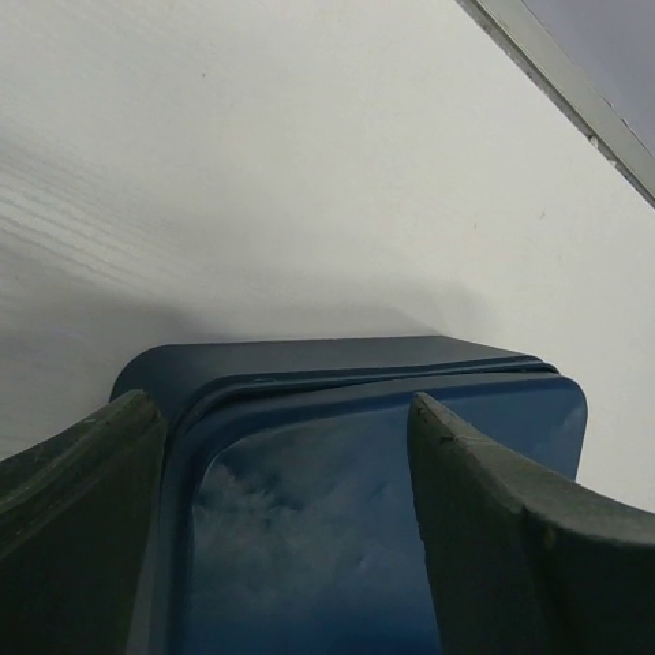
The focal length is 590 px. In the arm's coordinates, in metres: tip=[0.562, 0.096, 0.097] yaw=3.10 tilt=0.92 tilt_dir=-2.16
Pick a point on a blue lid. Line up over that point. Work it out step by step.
Blue lid: pixel (292, 558)
Where the gripper would land: (222, 378)
Gap right in the image ≈ 0.013 m
Gap up in the image ≈ -0.052 m
Image right, in the arm's axes = (cos(yaw), sin(yaw)) = (cos(3.10), sin(3.10)) = (-0.999, 0.042)
Image up, in the arm's axes = (-sin(yaw), cos(yaw)) = (-0.042, -0.999)
Move = gap right × image right + gap up × image up = 0.013 × (-0.999, 0.042) + (-0.052) × (-0.042, -0.999) = (-0.011, 0.052) m
New position = tip + move = (0.562, 0.096) + (-0.011, 0.052) = (0.551, 0.148) m
Length of the move = √((-0.011)² + 0.052²) = 0.053 m
Lined up to begin with (within 0.02 m)? 0.053 ≥ 0.02, so no
